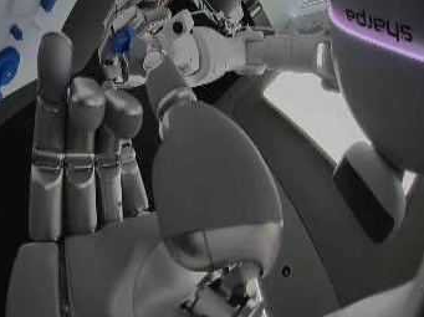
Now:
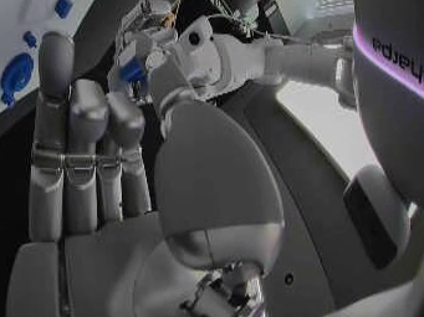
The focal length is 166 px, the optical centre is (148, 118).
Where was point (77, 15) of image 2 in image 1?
[61, 11]
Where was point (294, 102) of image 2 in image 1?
[279, 97]
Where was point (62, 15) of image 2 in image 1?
[47, 10]
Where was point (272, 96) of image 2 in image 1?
[260, 94]
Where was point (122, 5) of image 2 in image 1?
[106, 7]
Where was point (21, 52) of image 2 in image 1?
[8, 45]
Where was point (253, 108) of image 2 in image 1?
[240, 108]
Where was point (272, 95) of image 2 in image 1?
[260, 93]
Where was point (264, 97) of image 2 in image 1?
[252, 96]
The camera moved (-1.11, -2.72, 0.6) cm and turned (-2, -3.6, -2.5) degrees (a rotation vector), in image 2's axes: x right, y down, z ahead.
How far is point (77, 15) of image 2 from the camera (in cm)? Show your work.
In image 1: (61, 11)
Lens distortion: too large to triangulate
Estimated depth ≈ 28.2 cm
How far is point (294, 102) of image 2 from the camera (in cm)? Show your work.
In image 1: (279, 97)
Lens distortion: too large to triangulate
Estimated depth ≈ 176.8 cm
